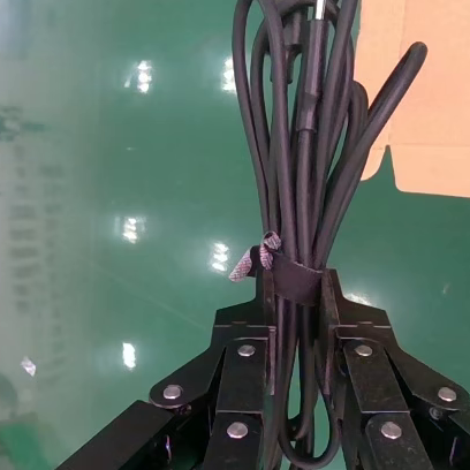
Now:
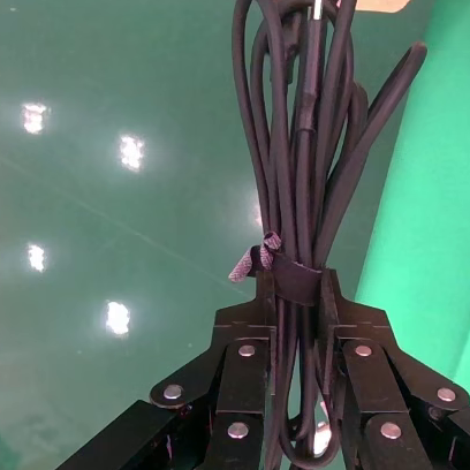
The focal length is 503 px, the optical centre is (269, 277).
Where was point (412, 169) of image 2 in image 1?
out of view
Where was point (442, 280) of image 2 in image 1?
out of view
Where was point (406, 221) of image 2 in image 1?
out of view
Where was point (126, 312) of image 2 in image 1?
hidden
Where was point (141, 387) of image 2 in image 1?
out of view
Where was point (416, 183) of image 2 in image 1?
out of view
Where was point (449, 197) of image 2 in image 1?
out of view
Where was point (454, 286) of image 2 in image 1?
out of view
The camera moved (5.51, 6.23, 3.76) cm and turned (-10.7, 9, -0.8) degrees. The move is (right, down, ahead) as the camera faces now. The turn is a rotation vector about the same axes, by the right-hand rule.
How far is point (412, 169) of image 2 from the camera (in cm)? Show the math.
In image 1: out of view, so can't triangulate
Estimated depth ~ 44.7 cm
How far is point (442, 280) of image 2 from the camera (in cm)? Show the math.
In image 1: out of view, so can't triangulate
Estimated depth ~ 45.4 cm
